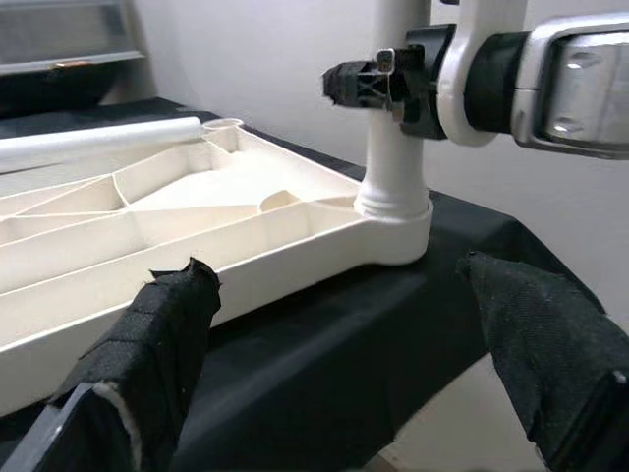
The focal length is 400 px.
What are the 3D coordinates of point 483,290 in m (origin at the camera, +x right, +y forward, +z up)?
(0.040, 0.095, -0.013)

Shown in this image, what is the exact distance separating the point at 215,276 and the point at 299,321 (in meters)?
0.177

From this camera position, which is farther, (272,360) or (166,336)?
(272,360)

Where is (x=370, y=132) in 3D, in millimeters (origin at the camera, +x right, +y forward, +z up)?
(40, 298, 77)

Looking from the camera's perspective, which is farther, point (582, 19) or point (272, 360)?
point (272, 360)

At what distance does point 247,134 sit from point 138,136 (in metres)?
0.135

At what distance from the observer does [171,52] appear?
91.4cm

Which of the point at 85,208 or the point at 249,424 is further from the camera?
the point at 85,208

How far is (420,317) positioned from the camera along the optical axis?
308 mm

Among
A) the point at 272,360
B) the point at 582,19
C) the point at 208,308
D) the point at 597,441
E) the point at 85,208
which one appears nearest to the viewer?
the point at 597,441

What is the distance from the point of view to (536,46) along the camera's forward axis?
179 millimetres

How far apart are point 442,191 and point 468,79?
30.3cm

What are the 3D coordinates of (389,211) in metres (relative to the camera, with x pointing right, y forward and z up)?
(0.056, 0.307, 0.018)

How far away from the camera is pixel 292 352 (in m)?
0.249

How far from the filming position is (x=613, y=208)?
0.391 meters

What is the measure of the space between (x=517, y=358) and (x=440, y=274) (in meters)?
0.245

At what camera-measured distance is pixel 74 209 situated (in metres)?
0.366

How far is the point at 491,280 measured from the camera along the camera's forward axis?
0.091 meters

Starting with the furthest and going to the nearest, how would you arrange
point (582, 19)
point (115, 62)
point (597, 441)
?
1. point (115, 62)
2. point (582, 19)
3. point (597, 441)

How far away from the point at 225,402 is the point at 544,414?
0.186m

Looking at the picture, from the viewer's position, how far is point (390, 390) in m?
0.304

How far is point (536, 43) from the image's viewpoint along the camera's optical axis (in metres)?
0.179

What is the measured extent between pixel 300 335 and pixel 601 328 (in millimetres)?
210
